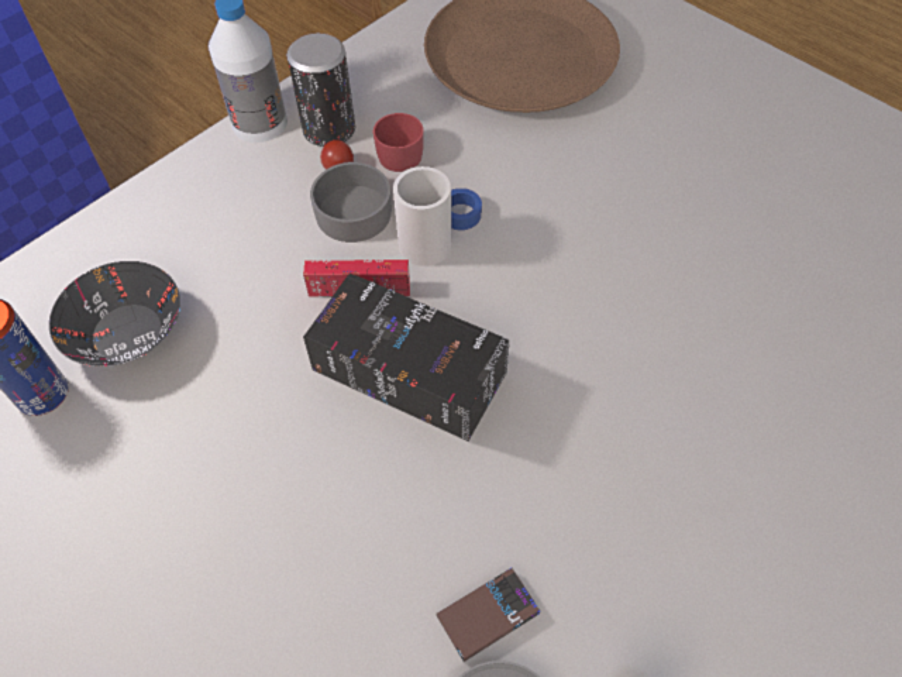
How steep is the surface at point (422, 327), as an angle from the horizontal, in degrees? About 0°
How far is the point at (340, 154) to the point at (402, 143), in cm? About 9 cm
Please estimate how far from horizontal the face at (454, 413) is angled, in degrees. About 90°
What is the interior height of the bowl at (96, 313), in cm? About 4 cm
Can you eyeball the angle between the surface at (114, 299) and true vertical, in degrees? About 40°
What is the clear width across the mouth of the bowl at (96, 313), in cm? About 13 cm
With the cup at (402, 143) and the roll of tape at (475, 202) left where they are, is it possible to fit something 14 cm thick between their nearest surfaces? No
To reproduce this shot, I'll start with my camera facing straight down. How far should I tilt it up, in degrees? About 33°
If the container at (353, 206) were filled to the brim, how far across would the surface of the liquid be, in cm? About 8 cm
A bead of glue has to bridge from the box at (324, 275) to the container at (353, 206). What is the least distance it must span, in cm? About 5 cm
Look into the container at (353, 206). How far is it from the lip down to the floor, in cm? About 3 cm
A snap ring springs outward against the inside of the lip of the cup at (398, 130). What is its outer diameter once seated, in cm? About 6 cm
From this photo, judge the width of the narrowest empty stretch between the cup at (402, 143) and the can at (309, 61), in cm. About 4 cm
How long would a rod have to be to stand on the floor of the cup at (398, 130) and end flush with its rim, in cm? About 4 cm
